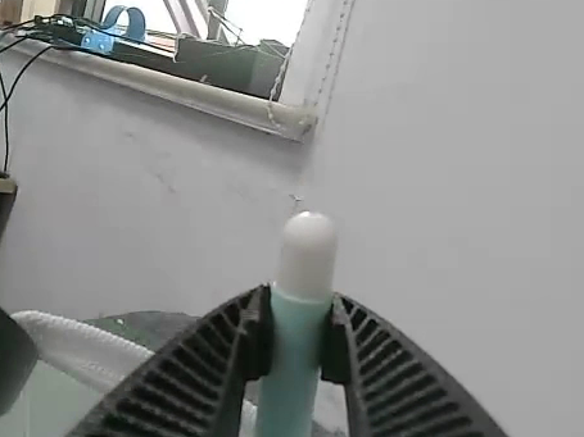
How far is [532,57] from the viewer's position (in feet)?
1.484

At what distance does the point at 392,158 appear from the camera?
1.770ft

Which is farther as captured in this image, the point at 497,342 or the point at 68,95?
the point at 68,95

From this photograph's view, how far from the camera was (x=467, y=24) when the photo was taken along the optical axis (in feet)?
1.623

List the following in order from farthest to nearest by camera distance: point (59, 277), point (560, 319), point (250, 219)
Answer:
1. point (59, 277)
2. point (250, 219)
3. point (560, 319)

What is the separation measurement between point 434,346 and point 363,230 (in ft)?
0.415

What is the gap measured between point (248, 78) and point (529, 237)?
42.1cm

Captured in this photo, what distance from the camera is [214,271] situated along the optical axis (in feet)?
2.327

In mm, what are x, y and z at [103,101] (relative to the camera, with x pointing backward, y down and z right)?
(-935, -186, -297)

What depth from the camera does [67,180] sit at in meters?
1.003

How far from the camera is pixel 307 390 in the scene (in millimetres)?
127

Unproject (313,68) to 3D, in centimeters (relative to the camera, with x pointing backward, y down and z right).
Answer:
(-62.3, -16.4, 2.4)

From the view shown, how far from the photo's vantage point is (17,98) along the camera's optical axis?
116.7 centimetres

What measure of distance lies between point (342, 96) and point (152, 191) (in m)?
0.348

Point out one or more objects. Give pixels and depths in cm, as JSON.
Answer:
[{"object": "teal pen", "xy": [293, 371], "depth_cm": 12.4}]

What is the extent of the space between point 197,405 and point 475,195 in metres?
0.422

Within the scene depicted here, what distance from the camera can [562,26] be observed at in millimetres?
437

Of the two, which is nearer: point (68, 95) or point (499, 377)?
point (499, 377)
